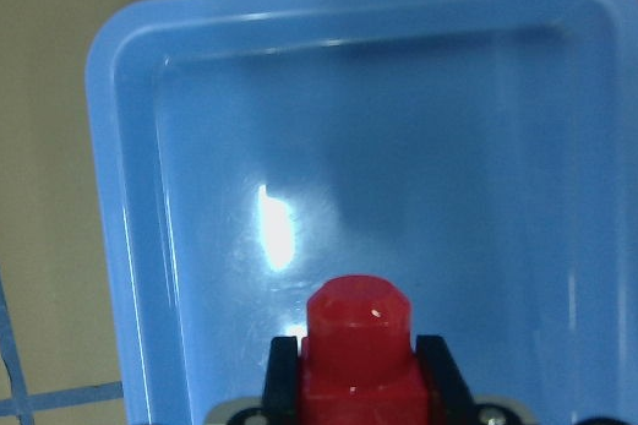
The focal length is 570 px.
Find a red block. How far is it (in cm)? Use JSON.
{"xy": [358, 359], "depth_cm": 13.1}
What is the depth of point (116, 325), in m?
0.28
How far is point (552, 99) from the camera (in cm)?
29.0
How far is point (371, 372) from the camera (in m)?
0.13
